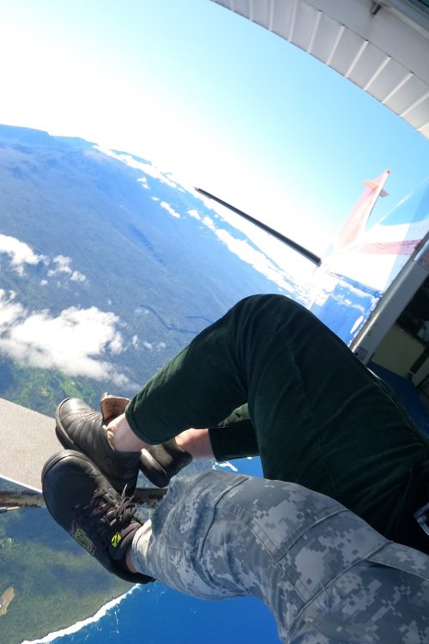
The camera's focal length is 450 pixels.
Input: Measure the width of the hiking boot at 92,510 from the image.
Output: Approx. 126 millimetres.
